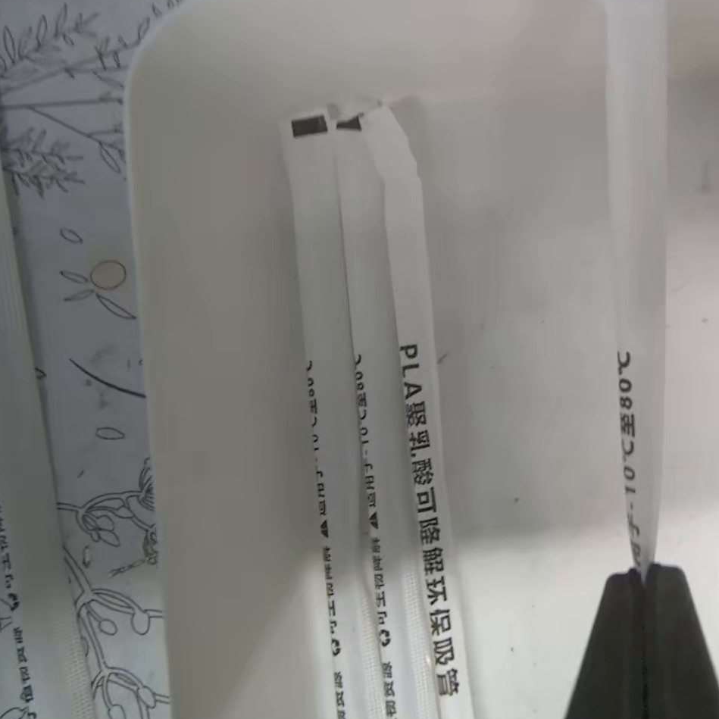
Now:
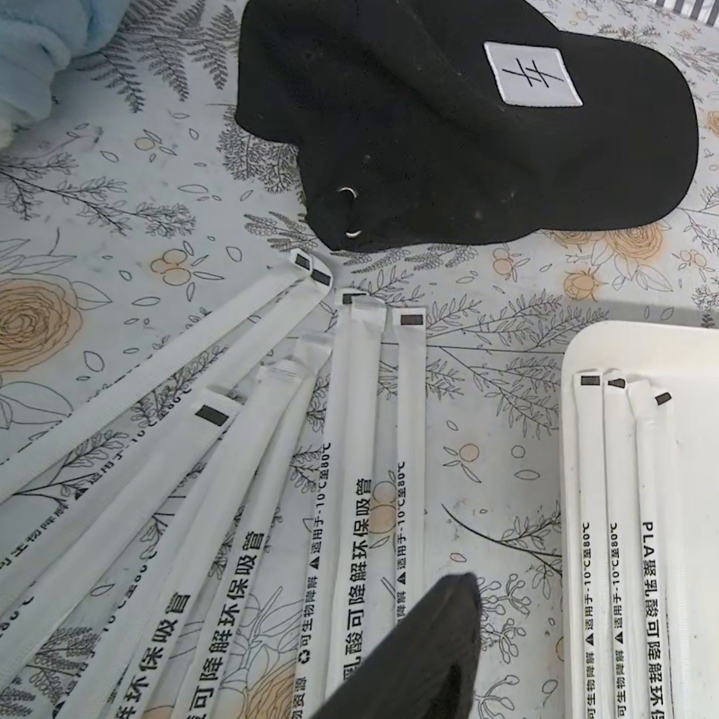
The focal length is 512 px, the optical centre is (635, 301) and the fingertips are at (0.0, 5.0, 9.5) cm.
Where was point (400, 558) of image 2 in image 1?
out of view
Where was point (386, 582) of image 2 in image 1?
out of view
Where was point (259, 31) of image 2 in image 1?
out of view
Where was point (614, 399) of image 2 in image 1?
[351, 153]
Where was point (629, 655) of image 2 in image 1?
[391, 542]
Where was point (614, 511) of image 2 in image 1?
[358, 336]
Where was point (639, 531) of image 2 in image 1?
[397, 361]
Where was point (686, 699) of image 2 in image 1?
[490, 589]
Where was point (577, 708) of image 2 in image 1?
[312, 621]
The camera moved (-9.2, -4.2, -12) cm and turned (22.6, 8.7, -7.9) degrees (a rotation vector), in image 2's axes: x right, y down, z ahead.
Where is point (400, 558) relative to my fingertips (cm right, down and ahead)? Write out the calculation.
In image 1: out of view, so can't triangulate
Depth ~ 20.5 cm
Right of the camera ~ -9.4 cm
Down from the camera ~ 9.6 cm
Offset = (right, down, depth) - fingertips = (-9.4, 9.6, 20.5) - (0.0, 5.0, 9.5) = (-9.4, 4.6, 11.0) cm
Is that point where the fingertips would close? no
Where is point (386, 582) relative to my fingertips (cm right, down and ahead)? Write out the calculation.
In image 1: out of view, so can't triangulate
Depth ~ 20.3 cm
Right of the camera ~ -9.9 cm
Down from the camera ~ 10.4 cm
Offset = (right, down, depth) - fingertips = (-9.9, 10.4, 20.3) - (0.0, 5.0, 9.5) = (-9.9, 5.4, 10.8) cm
Is that point where the fingertips would close? no
